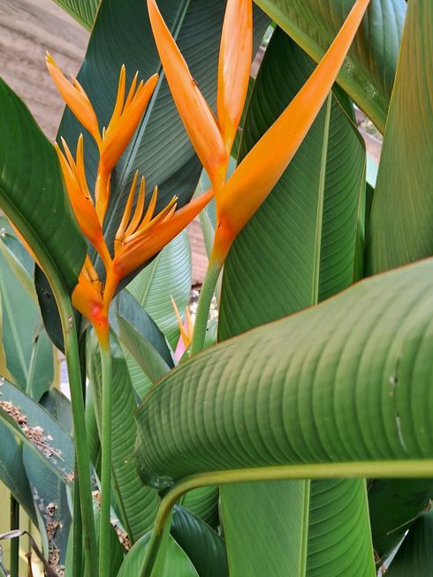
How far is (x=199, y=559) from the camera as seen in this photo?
0.51 m

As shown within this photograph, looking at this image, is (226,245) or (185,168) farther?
(185,168)

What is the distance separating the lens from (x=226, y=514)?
15.6 inches

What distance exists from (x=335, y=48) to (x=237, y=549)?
276 millimetres

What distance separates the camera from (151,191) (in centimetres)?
44

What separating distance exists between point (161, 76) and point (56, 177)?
192mm

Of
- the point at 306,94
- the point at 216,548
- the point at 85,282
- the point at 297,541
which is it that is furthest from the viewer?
the point at 216,548

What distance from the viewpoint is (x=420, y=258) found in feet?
1.25

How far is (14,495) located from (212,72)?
376mm

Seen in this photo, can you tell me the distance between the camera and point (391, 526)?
50 cm

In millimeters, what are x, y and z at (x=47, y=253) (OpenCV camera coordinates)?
(-76, -16, 313)

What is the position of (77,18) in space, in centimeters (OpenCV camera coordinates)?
(-13, -25, 63)

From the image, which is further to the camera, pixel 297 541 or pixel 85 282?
pixel 297 541

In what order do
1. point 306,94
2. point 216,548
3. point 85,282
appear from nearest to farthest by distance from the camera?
1. point 306,94
2. point 85,282
3. point 216,548

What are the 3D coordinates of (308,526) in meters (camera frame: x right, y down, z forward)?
(0.05, 0.13, 0.41)

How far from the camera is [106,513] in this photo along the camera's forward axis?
36 cm

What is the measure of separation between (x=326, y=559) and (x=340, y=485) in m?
0.04

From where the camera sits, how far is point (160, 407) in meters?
0.27

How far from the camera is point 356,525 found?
0.40m

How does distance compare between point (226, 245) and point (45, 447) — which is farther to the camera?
point (45, 447)

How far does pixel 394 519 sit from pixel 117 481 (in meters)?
0.19

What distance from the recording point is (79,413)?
33 cm

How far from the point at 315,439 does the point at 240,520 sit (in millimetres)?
204
